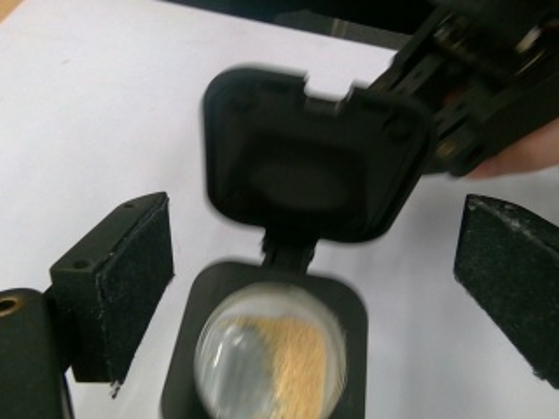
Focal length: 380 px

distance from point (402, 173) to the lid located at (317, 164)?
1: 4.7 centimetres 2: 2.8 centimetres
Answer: 2
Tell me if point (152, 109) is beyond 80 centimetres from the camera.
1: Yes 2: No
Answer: 2
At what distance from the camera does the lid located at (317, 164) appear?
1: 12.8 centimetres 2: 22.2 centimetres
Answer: 1
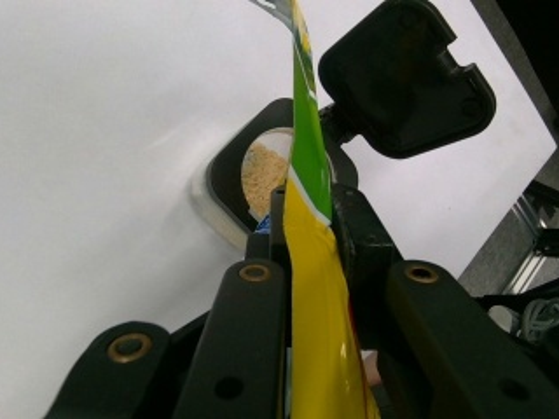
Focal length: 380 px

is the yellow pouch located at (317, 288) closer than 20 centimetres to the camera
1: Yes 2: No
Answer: 1
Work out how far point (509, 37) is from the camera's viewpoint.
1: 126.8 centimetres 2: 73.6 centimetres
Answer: 1
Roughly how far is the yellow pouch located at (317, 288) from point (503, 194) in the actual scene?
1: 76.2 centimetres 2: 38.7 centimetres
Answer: 2
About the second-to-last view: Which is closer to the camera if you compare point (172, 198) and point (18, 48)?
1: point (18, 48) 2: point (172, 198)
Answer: 2
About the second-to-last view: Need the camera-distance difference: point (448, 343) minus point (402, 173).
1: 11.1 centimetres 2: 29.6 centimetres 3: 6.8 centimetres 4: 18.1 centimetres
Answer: 1
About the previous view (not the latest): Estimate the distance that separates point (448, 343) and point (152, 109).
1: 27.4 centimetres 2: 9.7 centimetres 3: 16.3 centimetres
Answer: 1
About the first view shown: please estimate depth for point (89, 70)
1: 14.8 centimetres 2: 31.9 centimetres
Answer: 2
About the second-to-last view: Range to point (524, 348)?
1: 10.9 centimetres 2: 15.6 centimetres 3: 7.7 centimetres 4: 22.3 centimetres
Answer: 3
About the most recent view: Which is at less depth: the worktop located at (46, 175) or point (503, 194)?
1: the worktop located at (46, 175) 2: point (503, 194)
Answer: 1
